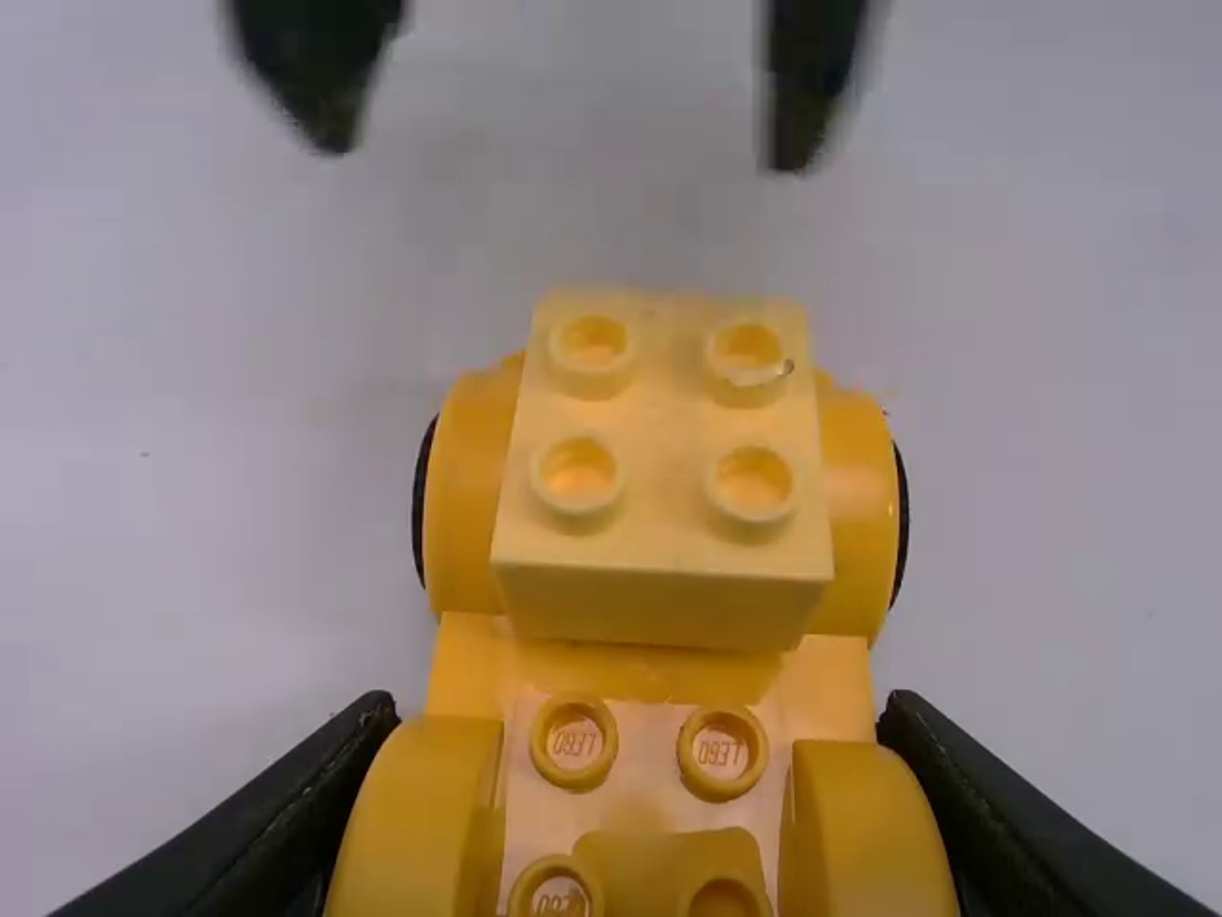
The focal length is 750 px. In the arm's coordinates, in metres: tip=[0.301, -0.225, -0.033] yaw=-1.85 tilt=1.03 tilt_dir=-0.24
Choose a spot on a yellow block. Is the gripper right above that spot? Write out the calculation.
Yellow block: at (663, 507)
Spot straight below the gripper: (631, 736)
Error right in the picture: about 0.005 m
Error up in the picture: about 0.014 m
Picture right, in the arm's axes = (cos(yaw), sin(yaw)) = (cos(-1.85), sin(-1.85)) = (-0.276, -0.961)
Picture up, in the arm's axes = (-sin(yaw), cos(yaw)) = (0.961, -0.276)
Move = error right * picture right + error up * picture up = 0.005 * (-0.276, -0.961) + 0.014 * (0.961, -0.276) = (0.012, -0.009) m
New position = tip + move = (0.301, -0.225) + (0.012, -0.009) = (0.313, -0.234) m
Length of the move = sqrt(0.012^2 + (-0.009)^2) = 0.015 m
Lined up (within 0.02 m)? 0.015 < 0.02, so yes
